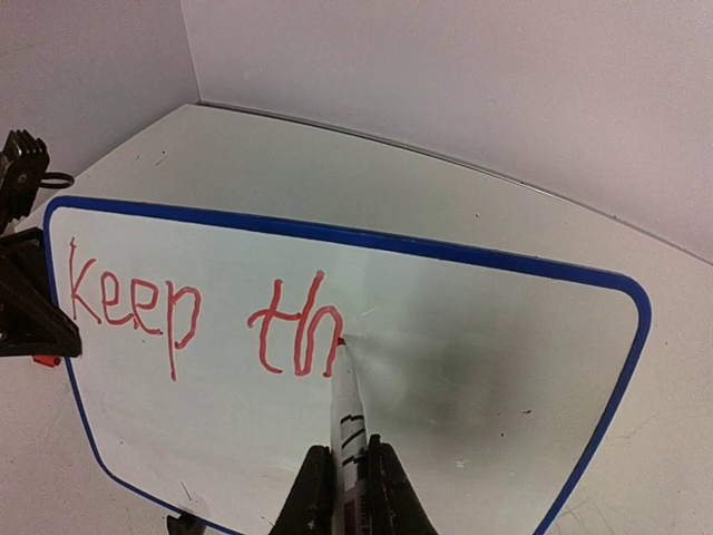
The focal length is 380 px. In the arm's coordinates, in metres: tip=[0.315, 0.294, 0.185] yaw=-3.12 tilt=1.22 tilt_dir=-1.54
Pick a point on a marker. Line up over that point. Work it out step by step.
Marker: at (349, 407)
Going straight down, the gripper lands at: (357, 461)
Offset right in the picture ≈ -0.002 m
Offset up in the picture ≈ 0.016 m
Picture right, in the arm's axes = (cos(yaw), sin(yaw)) = (cos(-3.12), sin(-3.12)) = (-1.000, -0.022)
Picture up, in the arm's axes = (-sin(yaw), cos(yaw)) = (0.022, -1.000)
Move = offset right × picture right + offset up × picture up = -0.002 × (-1.000, -0.022) + 0.016 × (0.022, -1.000) = (0.002, -0.016) m
Target = tip + move = (0.315, 0.294) + (0.002, -0.016) = (0.317, 0.278) m
Distance to move = √(0.002² + (-0.016)²) = 0.016 m
Lined up before moving (within 0.02 m)? 0.016 < 0.02, so yes
